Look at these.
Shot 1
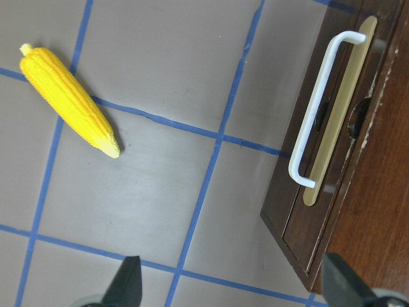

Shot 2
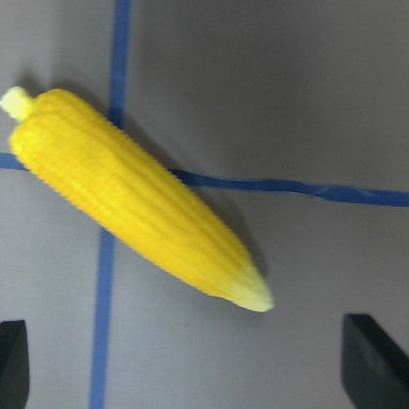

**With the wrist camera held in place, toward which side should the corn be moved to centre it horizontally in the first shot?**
right

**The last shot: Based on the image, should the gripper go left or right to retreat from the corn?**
right

